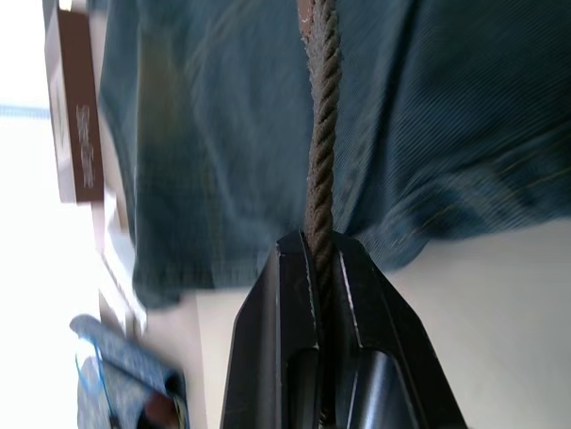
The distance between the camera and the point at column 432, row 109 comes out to 0.110 m.
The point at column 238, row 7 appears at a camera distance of 0.195 m.
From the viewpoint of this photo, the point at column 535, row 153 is 0.092 m away.
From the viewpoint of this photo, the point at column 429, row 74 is 0.109 m away.
